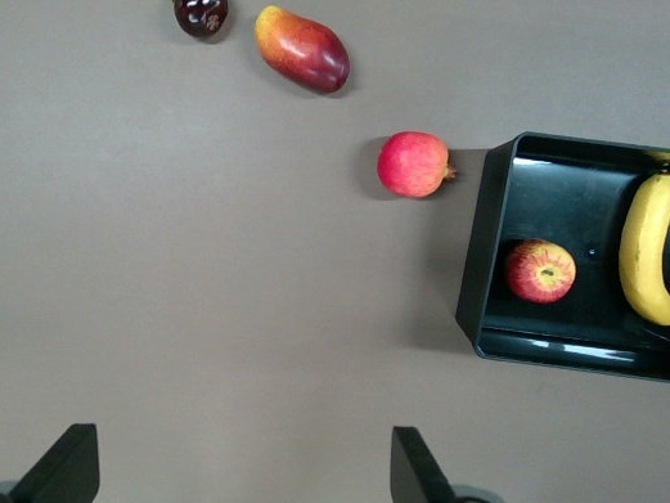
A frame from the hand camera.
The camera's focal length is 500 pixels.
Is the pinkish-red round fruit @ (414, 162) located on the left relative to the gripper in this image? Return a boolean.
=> False
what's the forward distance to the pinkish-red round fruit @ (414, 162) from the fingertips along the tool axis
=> Approx. 39.3cm.
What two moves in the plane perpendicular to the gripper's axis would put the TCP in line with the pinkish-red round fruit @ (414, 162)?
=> Right: 16.1cm, up: 13.9cm.
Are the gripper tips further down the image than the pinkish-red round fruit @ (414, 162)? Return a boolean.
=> True.
